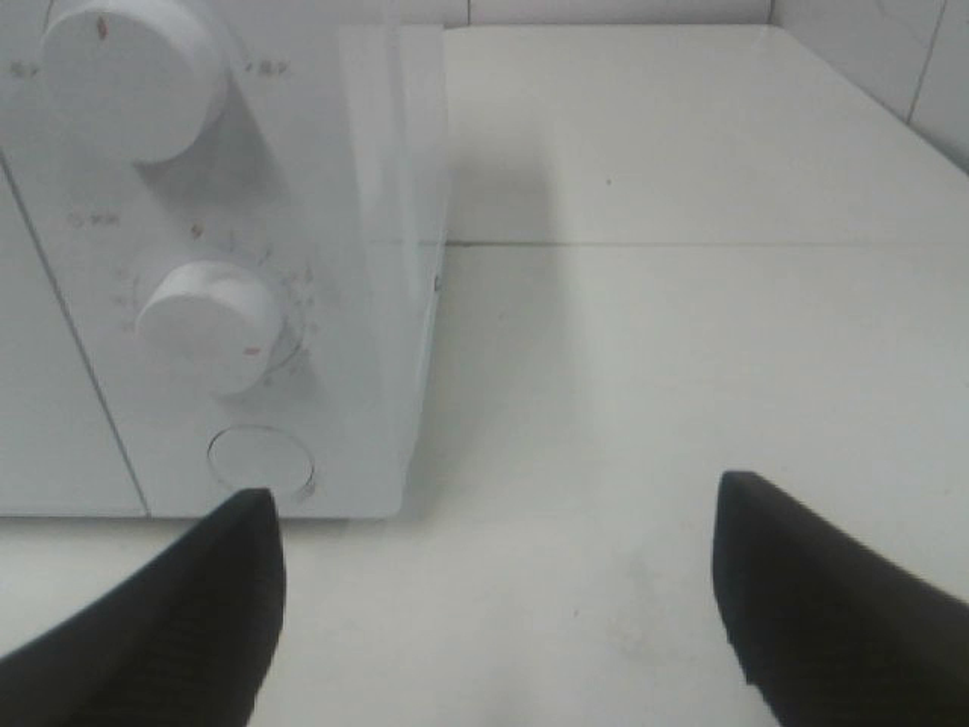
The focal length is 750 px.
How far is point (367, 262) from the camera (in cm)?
21.7
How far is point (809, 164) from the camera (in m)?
0.621
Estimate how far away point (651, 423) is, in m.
0.353
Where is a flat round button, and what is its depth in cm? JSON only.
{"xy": [259, 459], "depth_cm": 26.0}
